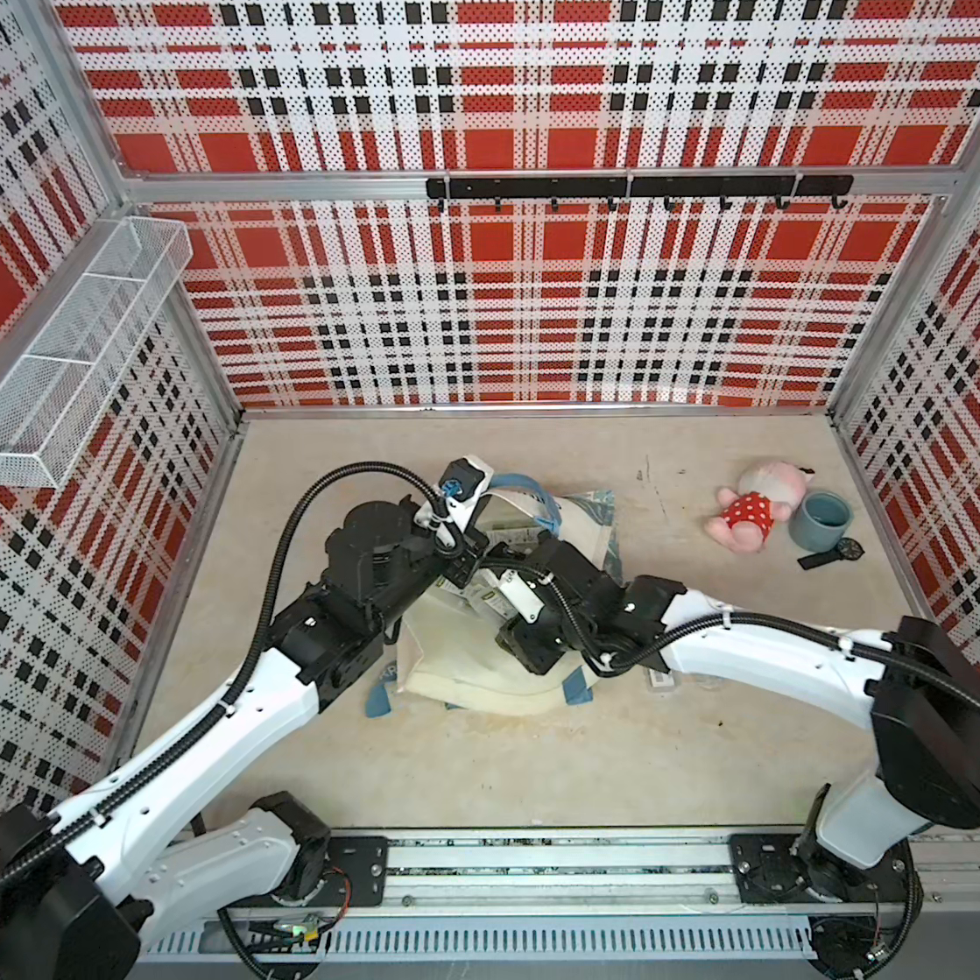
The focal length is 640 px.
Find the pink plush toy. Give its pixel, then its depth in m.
(762, 498), 1.018 m
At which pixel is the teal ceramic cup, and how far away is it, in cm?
(825, 517), 103.3 cm
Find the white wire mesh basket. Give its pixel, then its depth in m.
(132, 281), 0.792 m
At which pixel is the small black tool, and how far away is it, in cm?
(848, 547), 103.2 cm
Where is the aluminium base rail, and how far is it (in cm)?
(444, 905), 73.7 cm
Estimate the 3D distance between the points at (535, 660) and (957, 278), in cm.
84.3
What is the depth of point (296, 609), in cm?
55.9
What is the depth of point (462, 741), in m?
0.85
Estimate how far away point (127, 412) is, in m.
0.95
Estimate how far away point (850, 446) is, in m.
1.24
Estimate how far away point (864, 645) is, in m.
0.47
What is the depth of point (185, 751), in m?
0.45
